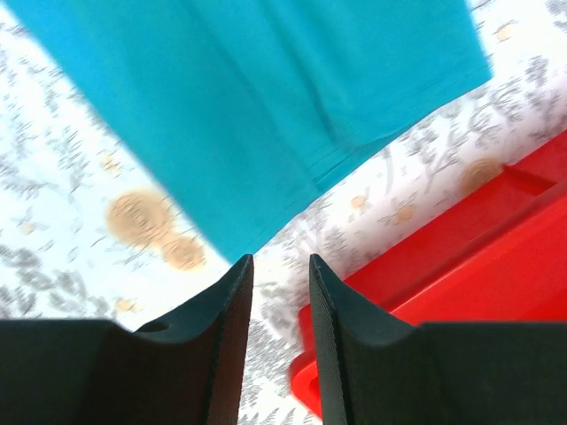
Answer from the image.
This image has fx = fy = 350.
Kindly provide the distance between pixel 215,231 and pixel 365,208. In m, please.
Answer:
About 0.12 m.
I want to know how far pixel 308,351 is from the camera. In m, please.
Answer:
About 0.23 m.
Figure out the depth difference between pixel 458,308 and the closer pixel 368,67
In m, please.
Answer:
About 0.08 m.
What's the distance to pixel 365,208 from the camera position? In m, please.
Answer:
About 0.27 m.
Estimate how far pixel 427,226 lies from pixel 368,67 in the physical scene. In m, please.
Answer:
About 0.13 m.
